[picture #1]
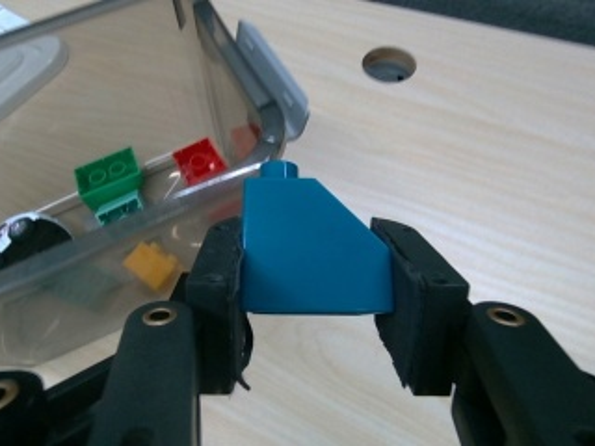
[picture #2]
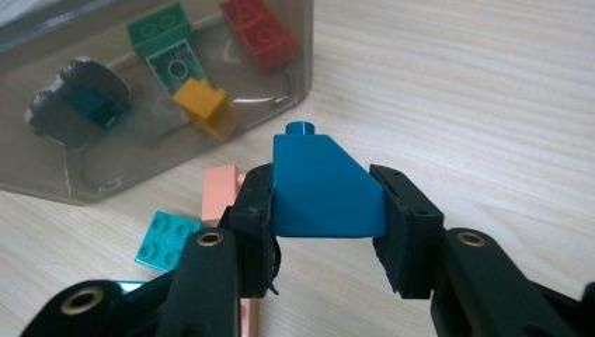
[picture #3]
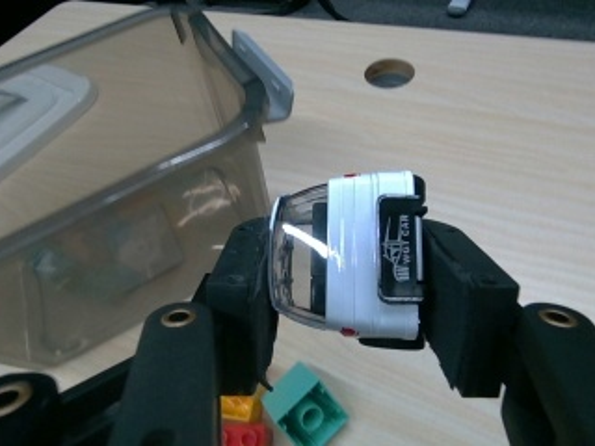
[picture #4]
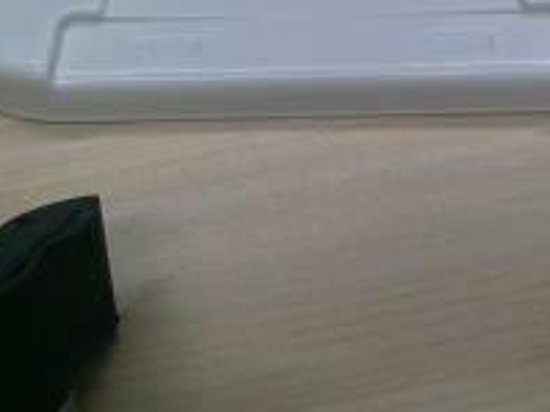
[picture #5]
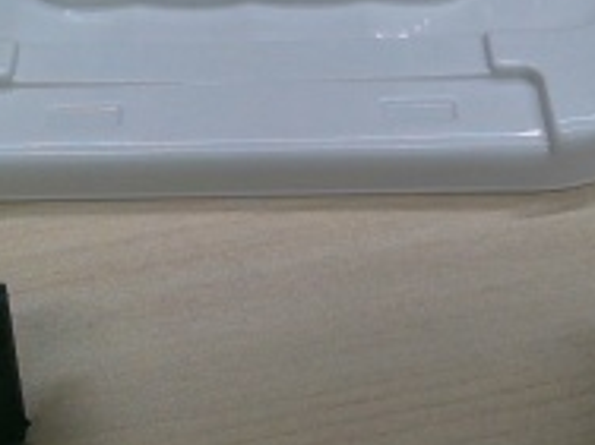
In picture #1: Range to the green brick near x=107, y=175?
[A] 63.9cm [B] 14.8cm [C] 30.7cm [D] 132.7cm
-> [C] 30.7cm
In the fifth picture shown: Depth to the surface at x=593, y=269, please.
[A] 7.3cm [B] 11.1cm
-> [B] 11.1cm
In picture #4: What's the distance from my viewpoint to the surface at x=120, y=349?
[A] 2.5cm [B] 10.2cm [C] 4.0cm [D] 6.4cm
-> [B] 10.2cm
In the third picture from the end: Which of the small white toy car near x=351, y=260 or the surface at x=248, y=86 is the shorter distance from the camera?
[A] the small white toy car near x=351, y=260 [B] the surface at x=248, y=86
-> [A] the small white toy car near x=351, y=260
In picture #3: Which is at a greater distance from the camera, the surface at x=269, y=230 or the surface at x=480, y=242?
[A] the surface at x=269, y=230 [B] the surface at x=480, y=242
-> [B] the surface at x=480, y=242
